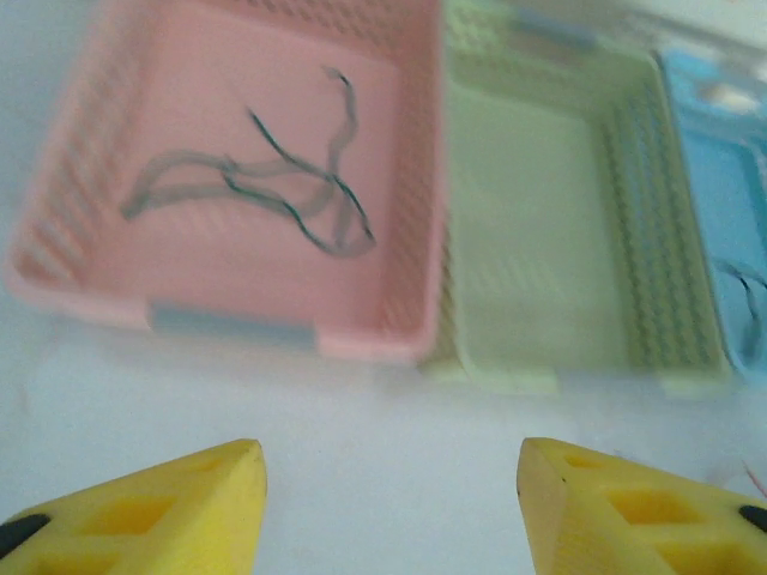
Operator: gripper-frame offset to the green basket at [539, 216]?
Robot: right 0.132 meters, then down 0.051 meters, then forward 0.331 meters
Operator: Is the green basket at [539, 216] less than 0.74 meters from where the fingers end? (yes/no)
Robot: yes
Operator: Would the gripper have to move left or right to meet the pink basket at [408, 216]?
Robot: right
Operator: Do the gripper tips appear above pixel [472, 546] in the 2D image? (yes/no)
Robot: yes
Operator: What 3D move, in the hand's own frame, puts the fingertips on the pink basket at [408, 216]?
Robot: right 0.013 meters, then down 0.026 meters, then forward 0.248 meters
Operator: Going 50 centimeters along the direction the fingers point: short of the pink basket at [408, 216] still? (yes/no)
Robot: no
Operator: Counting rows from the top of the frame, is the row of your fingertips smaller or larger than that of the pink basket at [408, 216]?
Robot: larger
